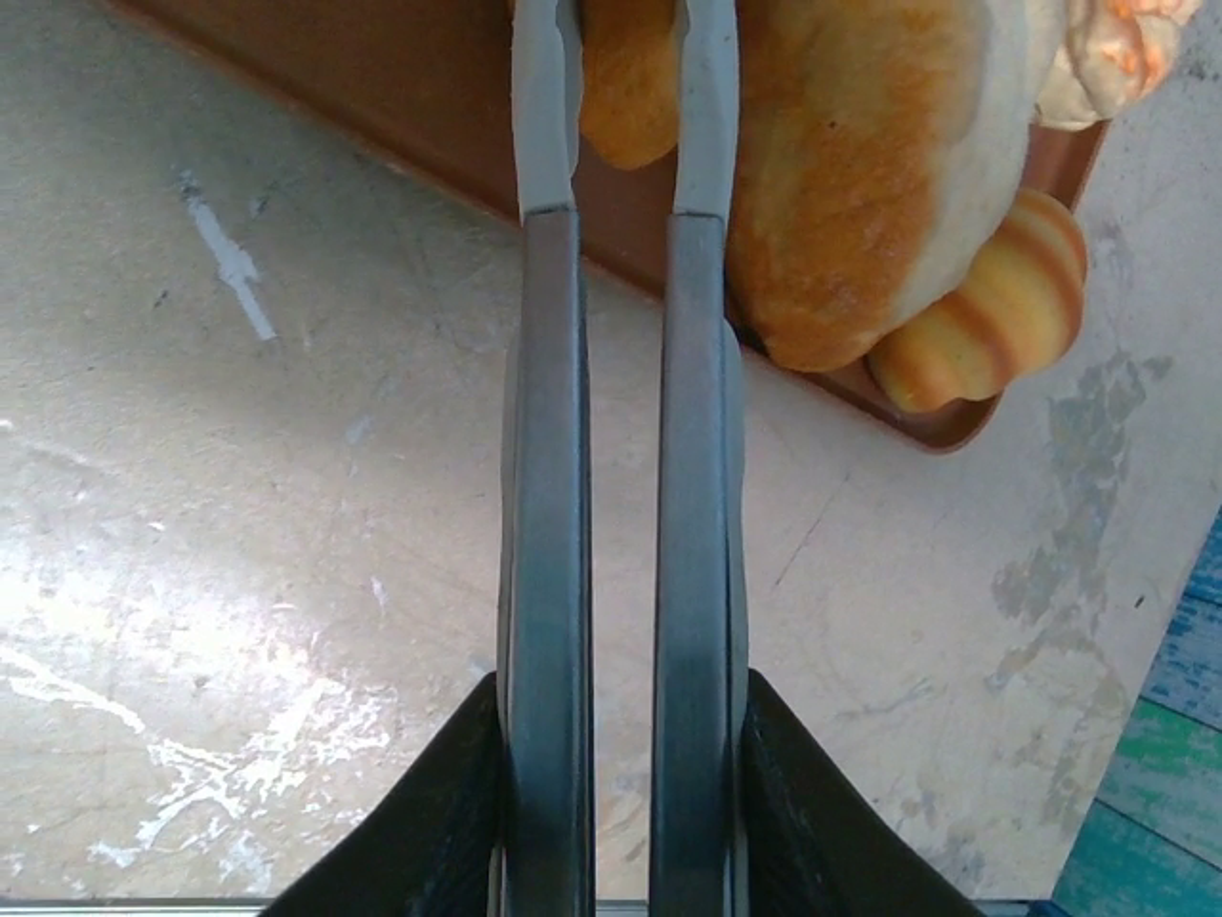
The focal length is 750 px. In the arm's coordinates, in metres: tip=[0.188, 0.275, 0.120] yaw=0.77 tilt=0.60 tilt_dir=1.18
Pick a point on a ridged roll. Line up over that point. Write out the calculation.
Ridged roll: pixel (993, 306)
Going straight down, the gripper lands at: (622, 709)
Offset right in the picture ≈ 0.185 m
Offset up in the picture ≈ 0.040 m
Picture right, in the arm's axes = (cos(yaw), sin(yaw)) = (cos(0.77), sin(0.77)) = (0.718, 0.696)
Picture up, in the arm's axes = (-sin(yaw), cos(yaw)) = (-0.696, 0.718)
Move = offset right · picture right + offset up · picture up = 0.185 · (0.718, 0.696) + 0.040 · (-0.696, 0.718) = (0.105, 0.157) m
New position = tip + move = (0.188, 0.275) + (0.105, 0.157) = (0.293, 0.432) m
Length of the move = √(0.105² + 0.157²) = 0.189 m
Lined up before moving (within 0.02 m)? 0.189 ≥ 0.02, so no
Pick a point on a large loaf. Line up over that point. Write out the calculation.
Large loaf: pixel (860, 174)
Going straight down, the gripper lands at: (622, 709)
Offset right in the picture ≈ 0.108 m
Offset up in the picture ≈ 0.075 m
Picture right, in the arm's axes = (cos(yaw), sin(yaw)) = (cos(0.77), sin(0.77)) = (0.718, 0.696)
Picture up, in the arm's axes = (-sin(yaw), cos(yaw)) = (-0.696, 0.718)
Move = offset right · picture right + offset up · picture up = 0.108 · (0.718, 0.696) + 0.075 · (-0.696, 0.718) = (0.025, 0.129) m
New position = tip + move = (0.188, 0.275) + (0.025, 0.129) = (0.213, 0.404) m
Length of the move = √(0.025² + 0.129²) = 0.131 m
Lined up before moving (within 0.02 m)? 0.131 ≥ 0.02, so no
